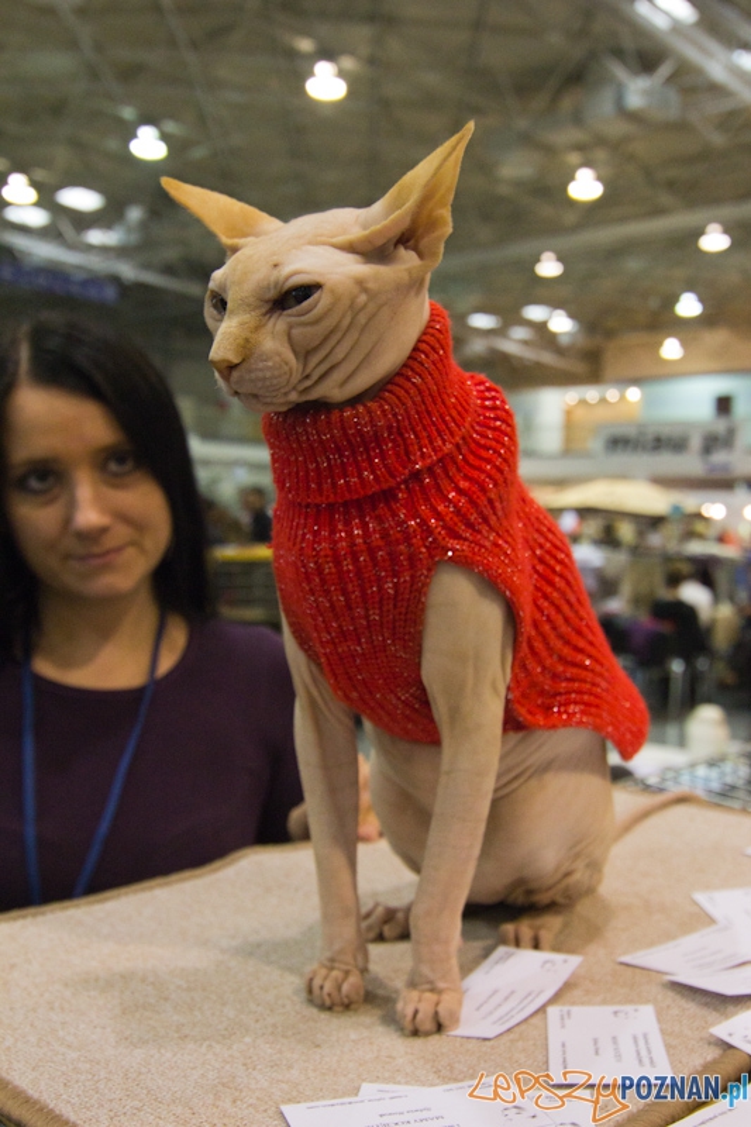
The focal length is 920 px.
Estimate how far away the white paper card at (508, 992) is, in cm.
87.5
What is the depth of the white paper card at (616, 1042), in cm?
77.6
